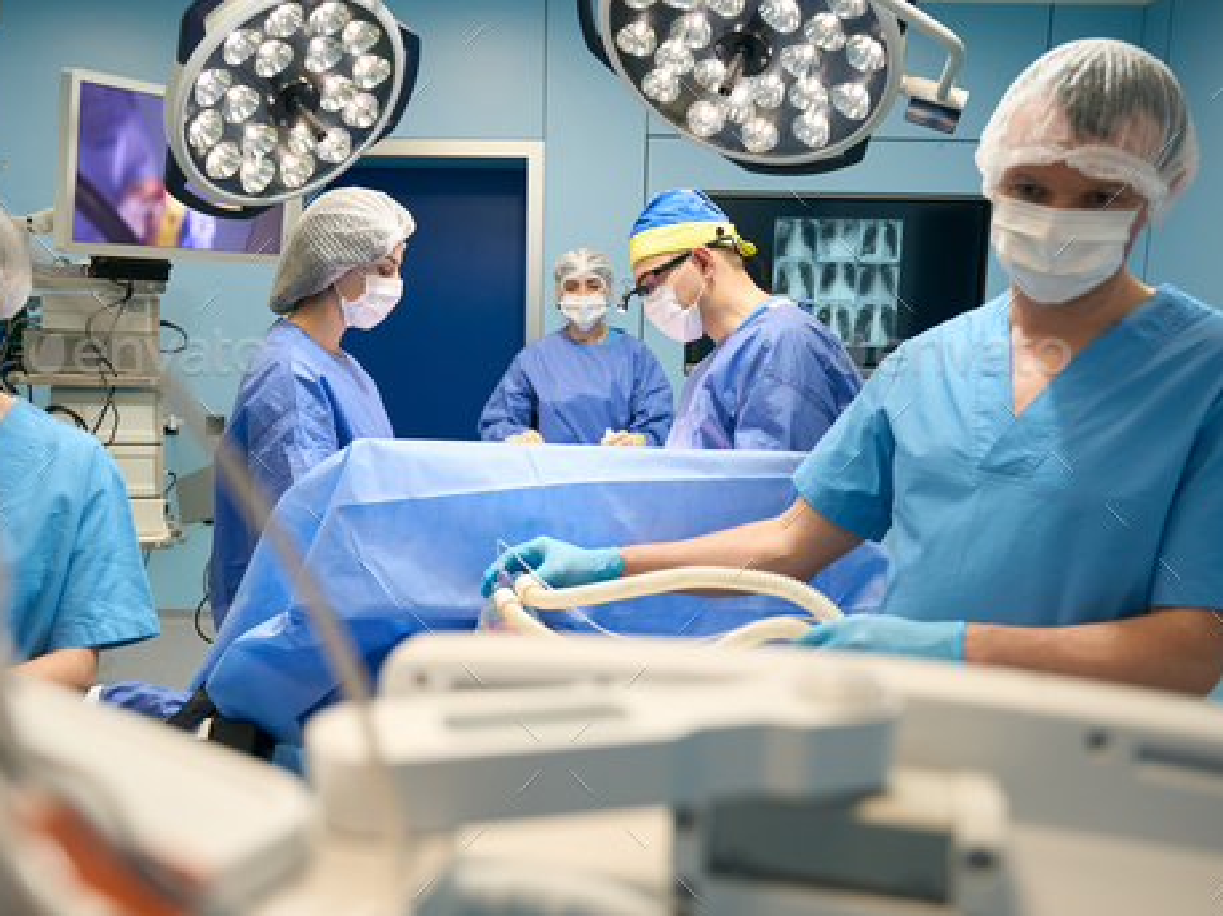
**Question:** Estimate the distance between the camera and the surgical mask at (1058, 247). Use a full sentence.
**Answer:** Relative to the camera, the surgical mask at (1058, 247) sits at a depth of 1.30 metres.

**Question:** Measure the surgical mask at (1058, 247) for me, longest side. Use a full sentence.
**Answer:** In real life, the surgical mask at (1058, 247) is about 0.16 metres long.

